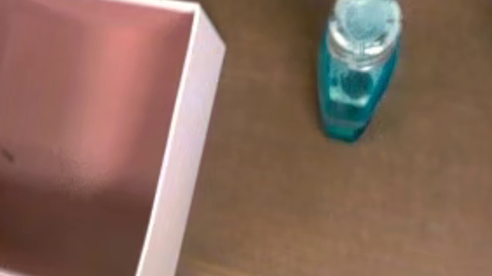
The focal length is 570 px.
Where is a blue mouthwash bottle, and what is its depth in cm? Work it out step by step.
Location: (360, 49)
Endpoints: (320, 47), (391, 71)
Size in pixels = √((391 - 320)² + (71 - 47)²) = 75 px
True size ≈ 3.6 cm
Distance from the camera = focal length × true size / size in pixels = 570 × 3.6 / 75 = 27.4 cm
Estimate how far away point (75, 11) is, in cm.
43.2
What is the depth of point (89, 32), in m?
0.469
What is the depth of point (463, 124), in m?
0.401
